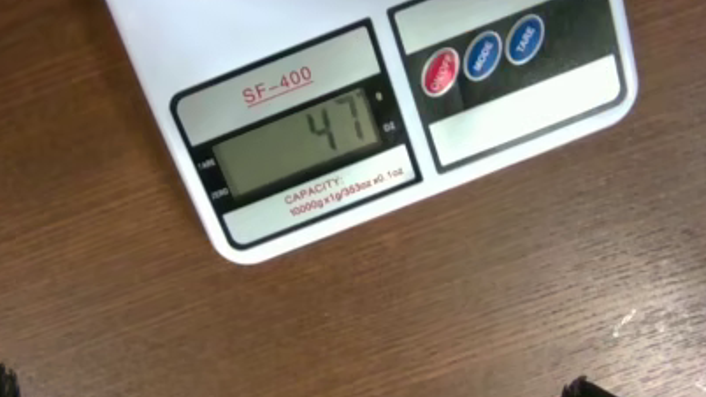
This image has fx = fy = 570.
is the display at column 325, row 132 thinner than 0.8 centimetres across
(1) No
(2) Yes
(1)
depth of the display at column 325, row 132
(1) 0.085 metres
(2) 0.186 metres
(2)
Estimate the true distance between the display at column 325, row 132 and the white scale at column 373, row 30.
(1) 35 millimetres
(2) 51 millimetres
(1)
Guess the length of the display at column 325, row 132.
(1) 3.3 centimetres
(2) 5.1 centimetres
(2)
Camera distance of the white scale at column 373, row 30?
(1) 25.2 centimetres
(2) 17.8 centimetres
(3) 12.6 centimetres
(2)
